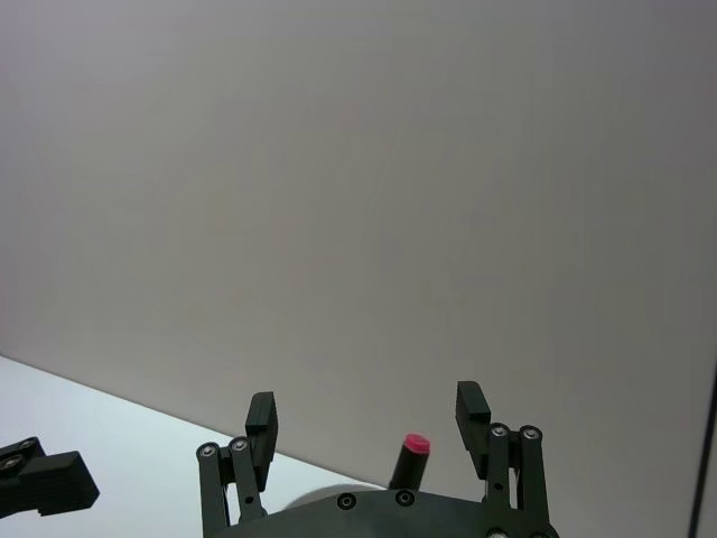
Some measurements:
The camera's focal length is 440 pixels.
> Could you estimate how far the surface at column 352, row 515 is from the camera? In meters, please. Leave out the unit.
0.093
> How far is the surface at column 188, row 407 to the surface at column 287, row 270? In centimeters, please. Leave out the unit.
26.0
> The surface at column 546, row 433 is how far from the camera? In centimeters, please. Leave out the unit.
31.4
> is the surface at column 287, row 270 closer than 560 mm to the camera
Yes.
